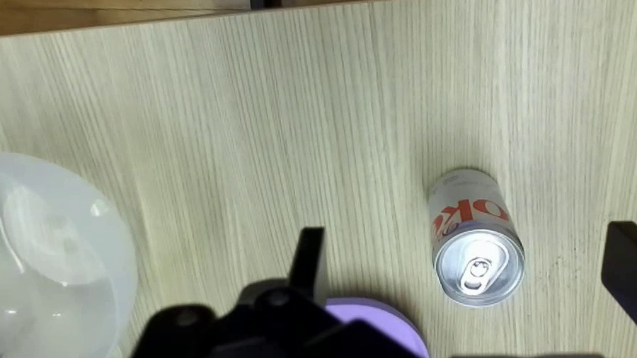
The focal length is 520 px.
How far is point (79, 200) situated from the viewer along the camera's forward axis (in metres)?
0.389

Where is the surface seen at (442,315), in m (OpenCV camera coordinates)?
(0.109, 0.119, 0.442)

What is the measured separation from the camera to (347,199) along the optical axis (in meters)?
0.418

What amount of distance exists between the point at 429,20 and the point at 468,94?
6.0 centimetres

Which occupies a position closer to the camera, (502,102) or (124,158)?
(502,102)

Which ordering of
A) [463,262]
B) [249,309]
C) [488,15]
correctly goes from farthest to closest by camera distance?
[488,15] → [463,262] → [249,309]

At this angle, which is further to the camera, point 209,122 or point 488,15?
point 209,122

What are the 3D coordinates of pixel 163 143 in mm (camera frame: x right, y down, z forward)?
(-123, -28, 428)

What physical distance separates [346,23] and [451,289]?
0.646 feet

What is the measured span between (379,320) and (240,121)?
0.209 m

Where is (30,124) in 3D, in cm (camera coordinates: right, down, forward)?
(-23.2, -4.4, 44.4)

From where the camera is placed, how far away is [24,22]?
48.98 inches

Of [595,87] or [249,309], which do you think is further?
[595,87]

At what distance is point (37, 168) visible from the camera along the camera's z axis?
0.389 meters

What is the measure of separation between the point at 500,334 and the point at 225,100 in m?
0.305

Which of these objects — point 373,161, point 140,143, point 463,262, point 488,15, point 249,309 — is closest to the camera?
point 249,309

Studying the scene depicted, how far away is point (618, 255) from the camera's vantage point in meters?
0.142

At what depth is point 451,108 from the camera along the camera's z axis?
1.230 feet

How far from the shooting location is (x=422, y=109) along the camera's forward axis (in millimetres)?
379

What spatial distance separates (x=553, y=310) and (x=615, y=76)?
19.9 centimetres

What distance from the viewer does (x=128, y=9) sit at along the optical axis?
1.185 metres

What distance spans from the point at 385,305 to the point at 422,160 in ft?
0.419

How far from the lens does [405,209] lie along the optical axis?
0.411m
